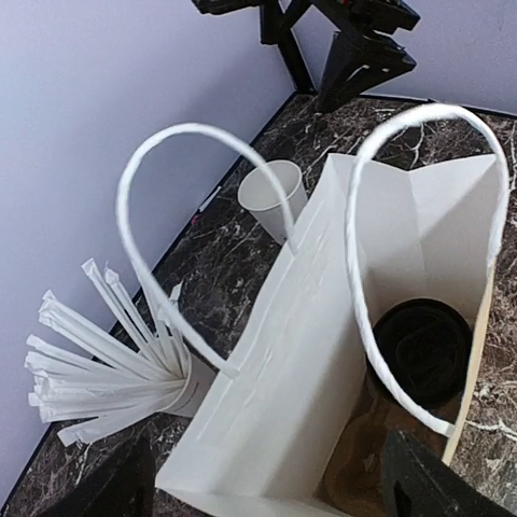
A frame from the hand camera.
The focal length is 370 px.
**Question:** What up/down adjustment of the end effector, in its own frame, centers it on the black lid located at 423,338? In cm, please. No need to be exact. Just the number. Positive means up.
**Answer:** -8

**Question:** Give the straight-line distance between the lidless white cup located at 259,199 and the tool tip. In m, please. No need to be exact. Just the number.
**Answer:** 0.43

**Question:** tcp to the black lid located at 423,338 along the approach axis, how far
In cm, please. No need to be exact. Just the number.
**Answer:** 16

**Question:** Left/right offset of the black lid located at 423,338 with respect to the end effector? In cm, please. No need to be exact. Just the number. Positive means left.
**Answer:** -12

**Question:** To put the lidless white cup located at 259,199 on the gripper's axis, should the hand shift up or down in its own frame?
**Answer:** down

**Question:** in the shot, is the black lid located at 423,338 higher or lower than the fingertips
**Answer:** higher

